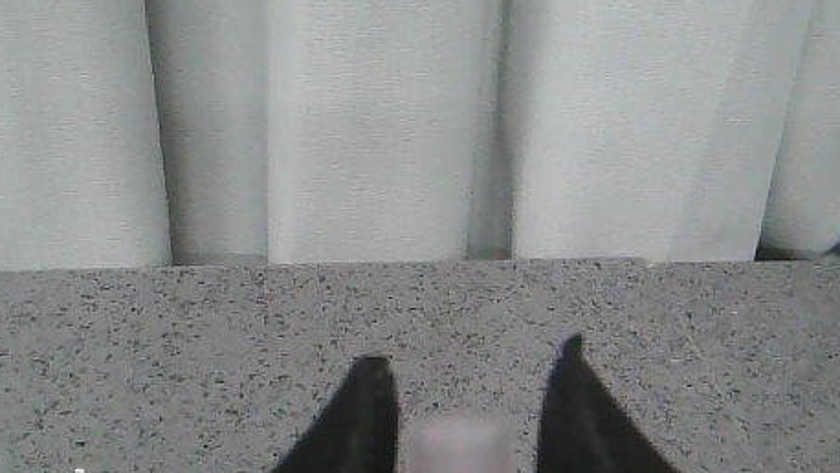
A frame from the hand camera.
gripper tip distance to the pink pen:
0.214 m
